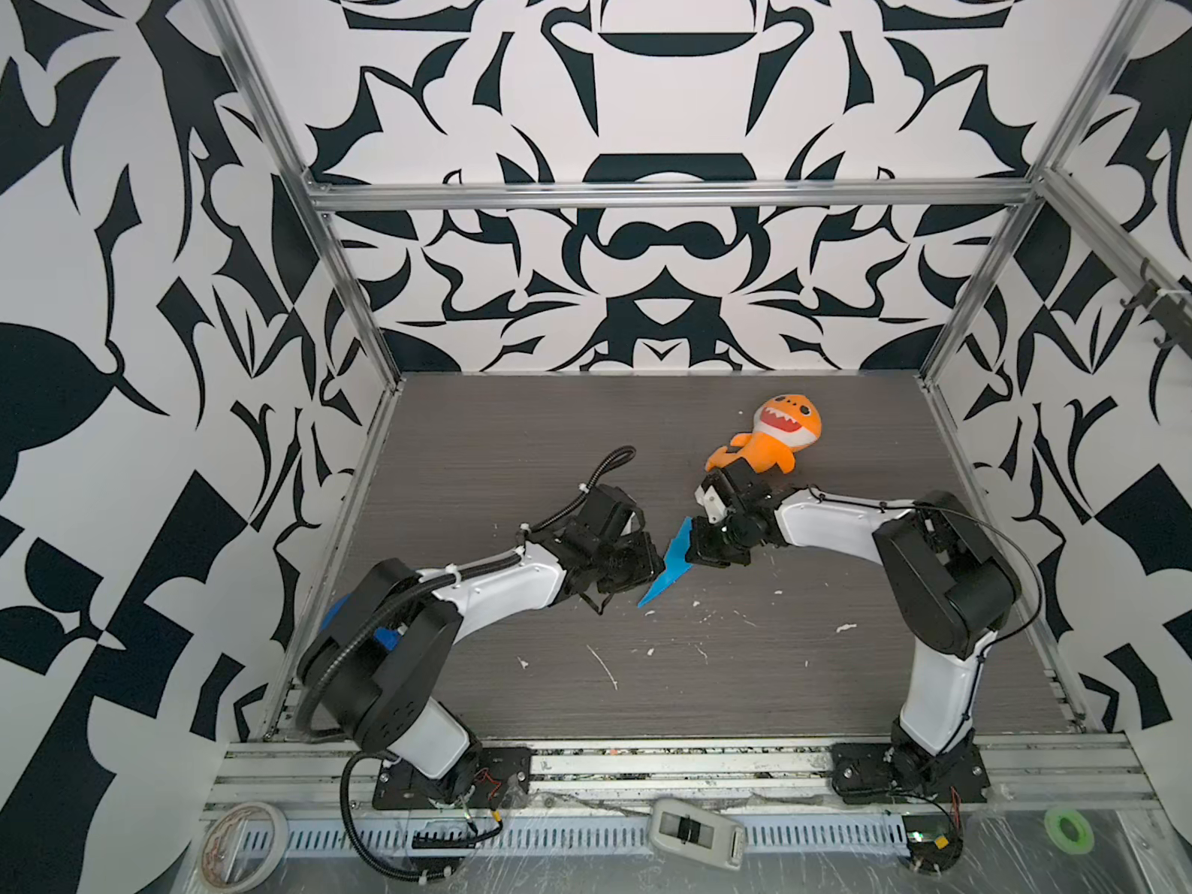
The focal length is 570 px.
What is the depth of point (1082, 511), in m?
0.863
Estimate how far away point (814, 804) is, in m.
0.734
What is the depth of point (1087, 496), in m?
0.859
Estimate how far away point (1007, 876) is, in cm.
69.1
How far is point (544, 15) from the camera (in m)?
0.776
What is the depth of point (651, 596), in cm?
90.5
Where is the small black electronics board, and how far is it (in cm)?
(935, 844), 71.4 cm
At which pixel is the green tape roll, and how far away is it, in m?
(1054, 815), 0.727 m
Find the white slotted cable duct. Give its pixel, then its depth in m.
(354, 839), 0.690 m
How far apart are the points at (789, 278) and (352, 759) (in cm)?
103.9
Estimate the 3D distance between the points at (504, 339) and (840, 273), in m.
0.698
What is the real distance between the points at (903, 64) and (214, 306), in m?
1.024
